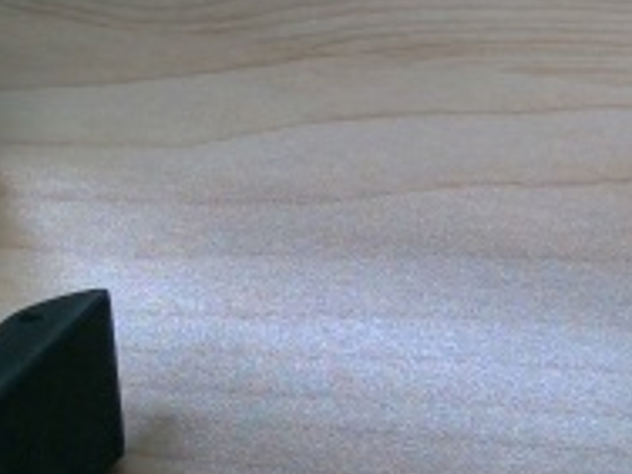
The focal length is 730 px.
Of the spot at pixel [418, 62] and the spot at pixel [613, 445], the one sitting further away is the spot at pixel [418, 62].
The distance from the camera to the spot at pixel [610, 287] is 0.07 m.
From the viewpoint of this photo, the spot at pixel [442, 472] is 0.06 m away.
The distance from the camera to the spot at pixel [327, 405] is 0.06 m.
